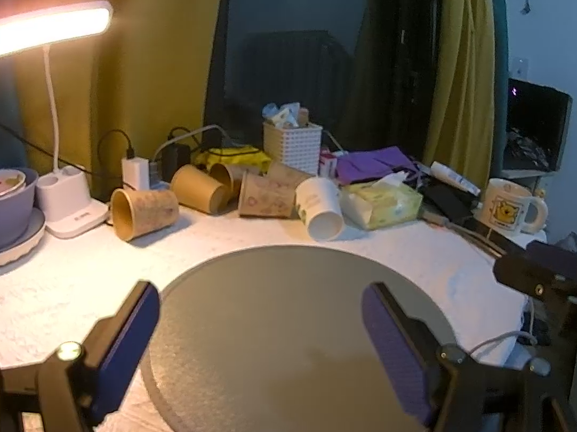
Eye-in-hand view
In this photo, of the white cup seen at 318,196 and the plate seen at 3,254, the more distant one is the white cup.
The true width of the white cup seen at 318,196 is 63 millimetres.
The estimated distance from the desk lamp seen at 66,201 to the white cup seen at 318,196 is 386 millimetres.
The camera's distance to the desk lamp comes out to 447 millimetres.
